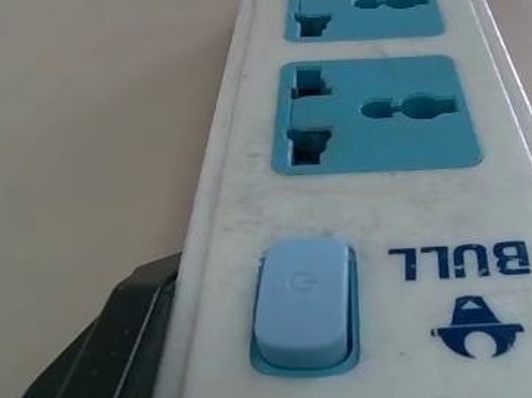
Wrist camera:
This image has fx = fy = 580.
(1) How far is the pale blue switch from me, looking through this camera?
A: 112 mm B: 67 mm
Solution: B
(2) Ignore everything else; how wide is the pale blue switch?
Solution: 11 mm
